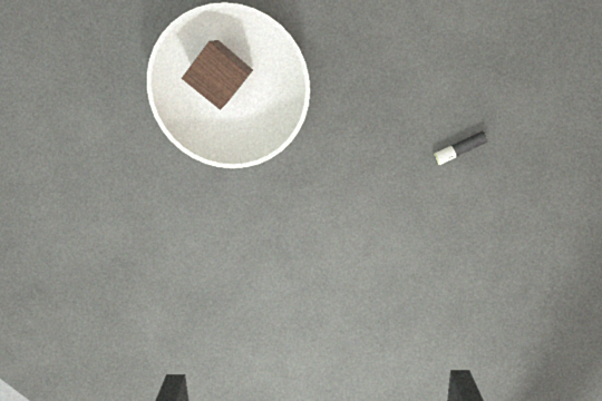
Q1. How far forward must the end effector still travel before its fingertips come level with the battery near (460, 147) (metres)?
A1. ~0.274 m

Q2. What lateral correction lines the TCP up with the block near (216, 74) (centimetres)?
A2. left: 6.7 cm

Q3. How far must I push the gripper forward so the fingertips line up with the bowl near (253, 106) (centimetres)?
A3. ~27.4 cm

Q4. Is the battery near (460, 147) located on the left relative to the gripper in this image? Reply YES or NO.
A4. NO

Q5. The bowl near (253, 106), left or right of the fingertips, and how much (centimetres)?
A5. left: 4.8 cm

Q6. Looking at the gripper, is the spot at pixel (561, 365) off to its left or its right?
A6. right

